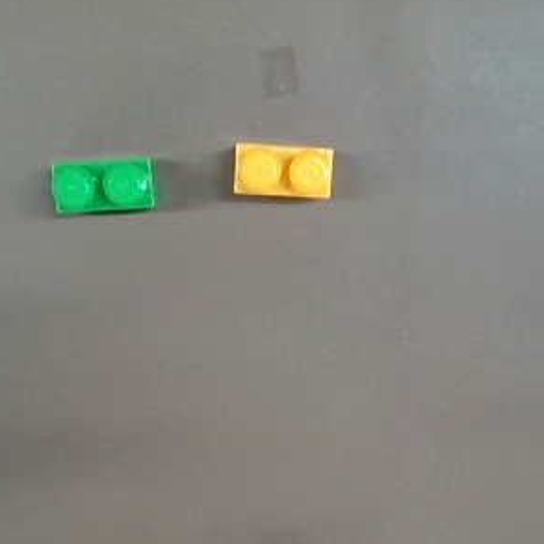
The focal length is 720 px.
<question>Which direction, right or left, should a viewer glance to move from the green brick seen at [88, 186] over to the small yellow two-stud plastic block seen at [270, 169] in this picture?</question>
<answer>right</answer>
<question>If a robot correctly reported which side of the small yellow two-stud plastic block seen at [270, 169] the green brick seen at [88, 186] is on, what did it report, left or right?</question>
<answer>left</answer>
